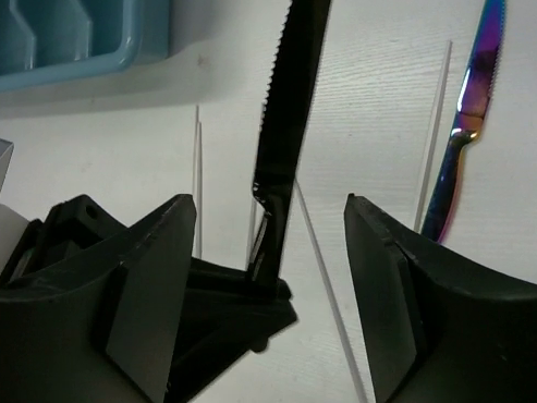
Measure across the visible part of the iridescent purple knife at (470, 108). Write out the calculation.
Actual size ≈ 1.9 cm
Edges: (458, 105), (486, 113)
Size in pixels = √((486 - 458)² + (113 - 105)²) = 29 px
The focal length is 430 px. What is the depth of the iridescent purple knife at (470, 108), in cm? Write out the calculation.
Depth = focal length × actual size / size in pixels = 430 × 1.9 / 29 = 28.2 cm
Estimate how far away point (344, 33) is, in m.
0.360
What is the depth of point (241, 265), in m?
0.406
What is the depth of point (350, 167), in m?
0.351
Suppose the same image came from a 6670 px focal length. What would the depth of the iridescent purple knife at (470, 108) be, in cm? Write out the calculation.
Depth = focal length × actual size / size in pixels = 6670 × 1.9 / 29 = 437.0 cm
